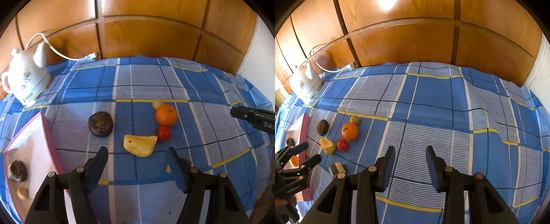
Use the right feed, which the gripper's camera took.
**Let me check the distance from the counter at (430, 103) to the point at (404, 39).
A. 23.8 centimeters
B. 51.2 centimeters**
A

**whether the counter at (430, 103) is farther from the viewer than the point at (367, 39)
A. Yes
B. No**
B

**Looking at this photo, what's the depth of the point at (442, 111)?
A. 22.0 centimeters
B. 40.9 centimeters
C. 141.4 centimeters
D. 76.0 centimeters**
A

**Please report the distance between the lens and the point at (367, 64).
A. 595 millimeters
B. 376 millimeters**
B

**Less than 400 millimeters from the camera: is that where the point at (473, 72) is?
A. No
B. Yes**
B

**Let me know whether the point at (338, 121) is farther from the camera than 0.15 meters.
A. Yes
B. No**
A

